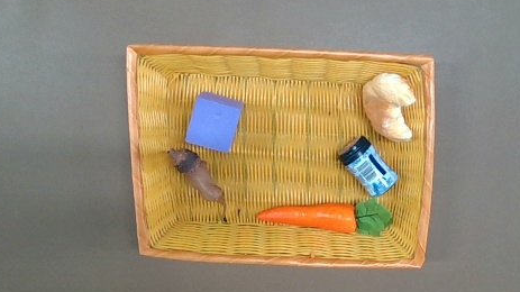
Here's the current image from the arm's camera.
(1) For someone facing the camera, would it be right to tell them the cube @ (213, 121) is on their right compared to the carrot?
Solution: yes
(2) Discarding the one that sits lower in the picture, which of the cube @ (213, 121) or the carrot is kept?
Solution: the cube
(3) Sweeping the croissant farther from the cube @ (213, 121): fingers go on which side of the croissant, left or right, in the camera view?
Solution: left
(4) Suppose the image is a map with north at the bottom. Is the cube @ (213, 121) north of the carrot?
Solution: no
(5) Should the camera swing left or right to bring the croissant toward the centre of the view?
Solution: right
